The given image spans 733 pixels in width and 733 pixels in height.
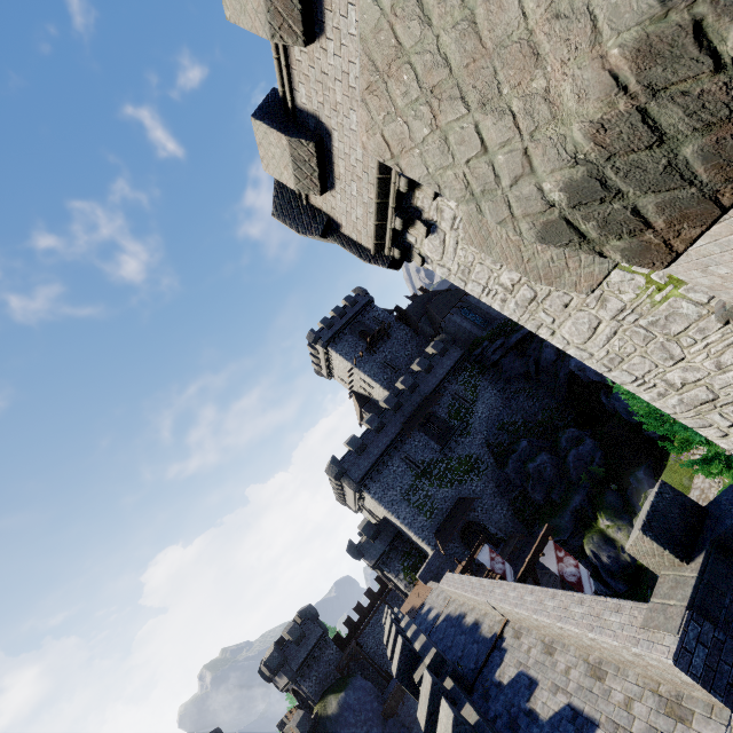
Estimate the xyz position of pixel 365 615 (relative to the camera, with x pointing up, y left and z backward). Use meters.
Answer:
(-30.42, 0.07, -44.75)

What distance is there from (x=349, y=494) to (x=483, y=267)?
38455 mm

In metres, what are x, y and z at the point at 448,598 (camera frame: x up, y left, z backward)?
(-15.25, -5.38, -24.09)

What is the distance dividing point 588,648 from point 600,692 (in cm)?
97

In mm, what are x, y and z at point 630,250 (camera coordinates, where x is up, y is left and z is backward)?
(565, -1283, -1781)

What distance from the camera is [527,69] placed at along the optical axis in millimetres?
1403

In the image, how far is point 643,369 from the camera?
724cm

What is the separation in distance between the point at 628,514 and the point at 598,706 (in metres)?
24.6

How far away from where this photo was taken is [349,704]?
116ft

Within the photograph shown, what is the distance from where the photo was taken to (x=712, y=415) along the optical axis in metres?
6.94

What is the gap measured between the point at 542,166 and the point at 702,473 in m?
21.5

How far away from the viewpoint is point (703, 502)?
821 inches

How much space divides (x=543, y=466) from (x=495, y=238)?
34235 millimetres

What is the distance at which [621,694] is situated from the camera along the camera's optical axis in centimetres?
797

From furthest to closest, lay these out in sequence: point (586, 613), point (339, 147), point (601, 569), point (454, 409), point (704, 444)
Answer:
point (454, 409) > point (601, 569) > point (704, 444) > point (586, 613) > point (339, 147)

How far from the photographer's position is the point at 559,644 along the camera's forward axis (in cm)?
1092

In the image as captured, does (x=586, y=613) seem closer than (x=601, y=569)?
Yes

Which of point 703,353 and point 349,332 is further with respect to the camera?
point 349,332

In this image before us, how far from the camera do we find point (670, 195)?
152 cm

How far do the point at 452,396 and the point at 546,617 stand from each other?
31.3 metres

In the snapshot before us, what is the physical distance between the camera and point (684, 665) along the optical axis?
6176 millimetres

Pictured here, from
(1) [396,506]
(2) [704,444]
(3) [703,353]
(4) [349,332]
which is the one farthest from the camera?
(4) [349,332]

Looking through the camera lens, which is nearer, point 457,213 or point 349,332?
point 457,213
